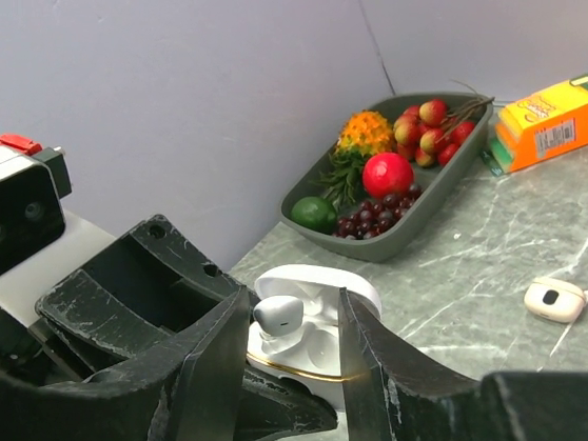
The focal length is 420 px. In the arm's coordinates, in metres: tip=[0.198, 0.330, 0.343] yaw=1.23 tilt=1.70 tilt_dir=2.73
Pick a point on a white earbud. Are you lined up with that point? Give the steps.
White earbud: at (279, 315)
Where the gripper would land, going straight down: (309, 323)
Offset right in the picture ≈ -0.009 m
Offset up in the picture ≈ 0.000 m
Picture right, in the arm's axes = (cos(yaw), sin(yaw)) = (cos(1.23), sin(1.23)) = (0.334, 0.942)
Picture up, in the arm's axes = (-sin(yaw), cos(yaw)) = (-0.942, 0.334)
Move = offset right × picture right + offset up × picture up = -0.009 × (0.334, 0.942) + 0.000 × (-0.942, 0.334) = (-0.003, -0.008) m
New position = tip + move = (0.198, 0.330) + (-0.003, -0.008) = (0.195, 0.322) m
Length of the move = √((-0.003)² + (-0.008)²) = 0.009 m
Lined up (within 0.02 m)? 0.009 < 0.02, so yes
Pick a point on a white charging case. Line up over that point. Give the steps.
White charging case: at (310, 362)
Where the gripper would land, going straight down: (309, 323)
Offset right in the picture ≈ -0.004 m
Offset up in the picture ≈ -0.013 m
Picture right, in the arm's axes = (cos(yaw), sin(yaw)) = (cos(1.23), sin(1.23)) = (0.334, 0.942)
Picture up, in the arm's axes = (-sin(yaw), cos(yaw)) = (-0.942, 0.334)
Move = offset right × picture right + offset up × picture up = -0.004 × (0.334, 0.942) + (-0.013) × (-0.942, 0.334) = (0.011, -0.008) m
New position = tip + move = (0.198, 0.330) + (0.011, -0.008) = (0.209, 0.322) m
Length of the move = √(0.011² + (-0.008)²) = 0.014 m
Already lined up (within 0.02 m)? 0.014 < 0.02, so yes
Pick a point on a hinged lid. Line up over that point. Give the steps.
Hinged lid: at (316, 284)
Where the gripper would land, going straight down: (309, 323)
Offset right in the picture ≈ 0.008 m
Offset up in the picture ≈ 0.006 m
Picture right, in the arm's axes = (cos(yaw), sin(yaw)) = (cos(1.23), sin(1.23)) = (0.334, 0.942)
Picture up, in the arm's axes = (-sin(yaw), cos(yaw)) = (-0.942, 0.334)
Move = offset right × picture right + offset up × picture up = 0.008 × (0.334, 0.942) + 0.006 × (-0.942, 0.334) = (-0.003, 0.010) m
New position = tip + move = (0.198, 0.330) + (-0.003, 0.010) = (0.195, 0.340) m
Length of the move = √((-0.003)² + 0.010²) = 0.010 m
Already lined up (within 0.02 m)? 0.010 < 0.02, so yes
